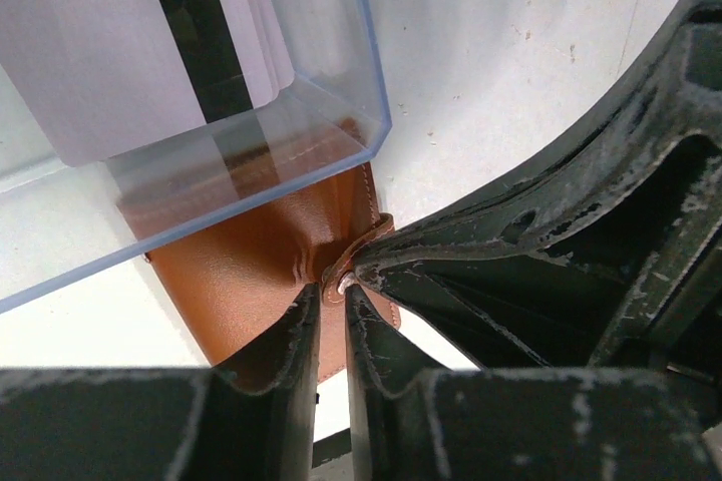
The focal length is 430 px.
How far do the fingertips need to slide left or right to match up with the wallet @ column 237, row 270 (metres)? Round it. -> left: 0.03
